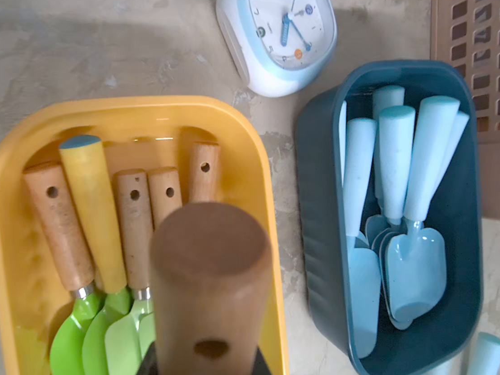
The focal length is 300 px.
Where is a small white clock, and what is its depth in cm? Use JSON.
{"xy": [273, 8], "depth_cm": 23.0}
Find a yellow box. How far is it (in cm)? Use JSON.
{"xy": [147, 129], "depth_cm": 21.1}
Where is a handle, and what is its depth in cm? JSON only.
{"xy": [438, 108], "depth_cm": 24.4}
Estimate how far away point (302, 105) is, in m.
0.28
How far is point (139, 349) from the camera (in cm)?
21.3
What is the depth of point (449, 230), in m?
0.30
